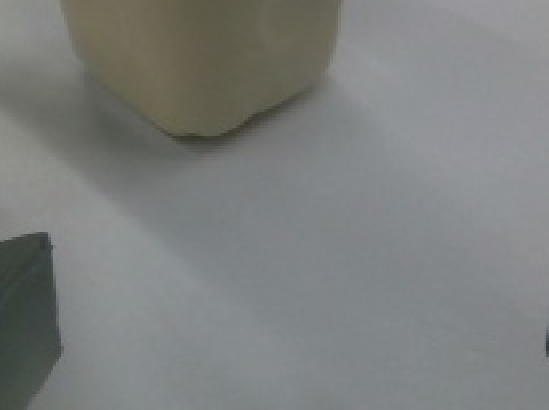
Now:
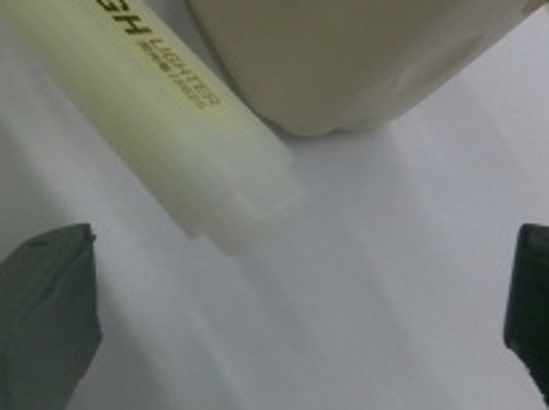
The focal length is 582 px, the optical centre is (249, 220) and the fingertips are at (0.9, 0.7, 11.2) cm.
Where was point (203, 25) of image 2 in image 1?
[116, 92]
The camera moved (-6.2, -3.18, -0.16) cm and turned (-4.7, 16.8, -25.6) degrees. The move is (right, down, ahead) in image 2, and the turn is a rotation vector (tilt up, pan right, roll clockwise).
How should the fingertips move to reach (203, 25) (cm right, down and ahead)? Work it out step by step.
In image 1: (116, 92)
Lens distortion: small
With the camera's turn undone = (116, 92) rotated by (4.7, -16.8, 25.6) degrees = (11, -66)
Parallax in x = 11 − 203 = -192 px
Pixels from centre = 11 − 249 = -238 px
Depth = (focal length × move right − pixels from centre × move ahead) ÷ parallax = (582 × (-6.2) − (-238) × (-0.16)) ÷ (-192) = (-3608.4 − 38.08) ÷ (-192) = -3646.48 ÷ (-192) = 19.0 cm
Right of the camera = (x − centre x) × depth ÷ focal length = (203 − 249) × 19.0 ÷ 582 = -1.5 cm
Down from the camera = (y − centre y) × depth ÷ focal length = (25 − 220) × 19.0 ÷ 582 = -6.4 cm
Offset = (right, down, depth) − fingertips = (-1.5, -6.4, 19.0) − (0.9, 0.7, 11.2) = (-2.4, -7.1, 7.8) cm
Would closing now pinch that exact spot? no
